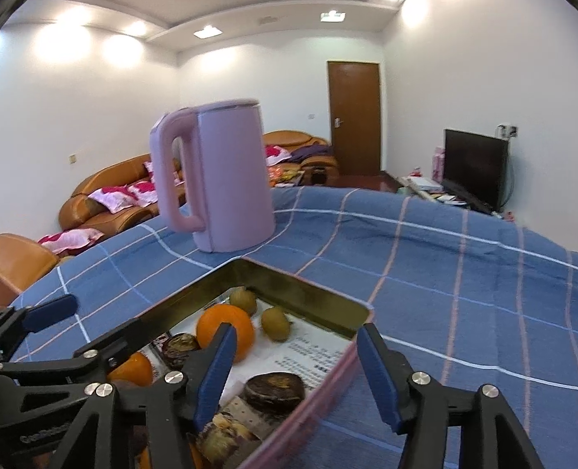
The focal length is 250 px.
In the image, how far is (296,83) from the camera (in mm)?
3653

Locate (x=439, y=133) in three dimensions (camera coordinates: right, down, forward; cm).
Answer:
(146.3, -105.0, 203.8)

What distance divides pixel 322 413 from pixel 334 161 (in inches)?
131.40

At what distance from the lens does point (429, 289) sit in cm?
24.3

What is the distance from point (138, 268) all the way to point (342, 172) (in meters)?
4.21

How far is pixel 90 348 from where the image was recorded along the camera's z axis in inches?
3.28

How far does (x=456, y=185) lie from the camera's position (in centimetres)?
158.1

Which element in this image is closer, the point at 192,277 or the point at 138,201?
the point at 192,277

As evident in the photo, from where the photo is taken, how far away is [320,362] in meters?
0.17

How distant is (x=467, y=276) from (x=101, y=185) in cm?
278.5

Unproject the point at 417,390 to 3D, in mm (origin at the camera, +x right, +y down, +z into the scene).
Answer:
(40, 47, 59)

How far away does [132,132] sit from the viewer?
9.152ft

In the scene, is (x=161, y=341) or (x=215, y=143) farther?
(x=215, y=143)

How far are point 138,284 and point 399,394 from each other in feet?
1.08

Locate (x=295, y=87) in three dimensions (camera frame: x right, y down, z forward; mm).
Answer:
(99, -2458, 3679)

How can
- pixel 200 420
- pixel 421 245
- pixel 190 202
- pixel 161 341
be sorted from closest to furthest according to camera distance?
pixel 200 420, pixel 161 341, pixel 421 245, pixel 190 202

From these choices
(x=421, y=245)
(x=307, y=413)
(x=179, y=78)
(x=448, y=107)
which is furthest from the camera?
(x=179, y=78)

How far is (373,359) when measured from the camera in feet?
0.27

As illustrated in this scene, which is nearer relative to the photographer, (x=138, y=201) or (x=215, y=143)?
(x=215, y=143)

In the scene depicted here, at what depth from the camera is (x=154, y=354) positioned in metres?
0.18

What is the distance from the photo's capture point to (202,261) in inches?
13.38

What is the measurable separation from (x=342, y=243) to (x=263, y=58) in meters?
4.41

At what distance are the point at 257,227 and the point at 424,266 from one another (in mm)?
238
